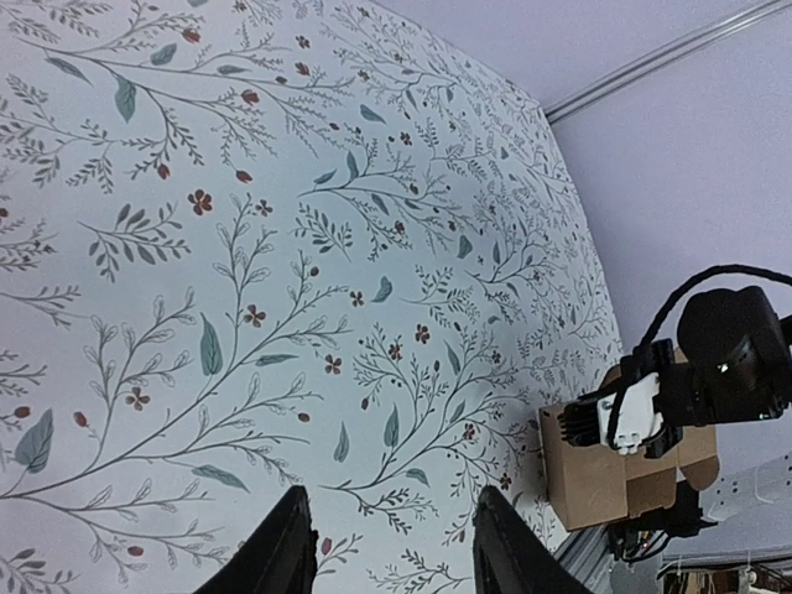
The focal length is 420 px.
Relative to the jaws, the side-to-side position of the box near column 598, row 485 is 18.3 cm to the right.
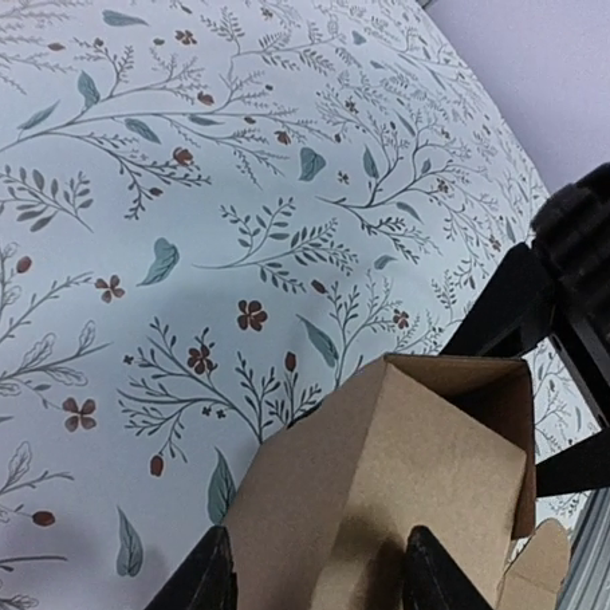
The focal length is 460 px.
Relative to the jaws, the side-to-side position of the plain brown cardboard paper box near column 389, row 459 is 1.6 cm to the right.
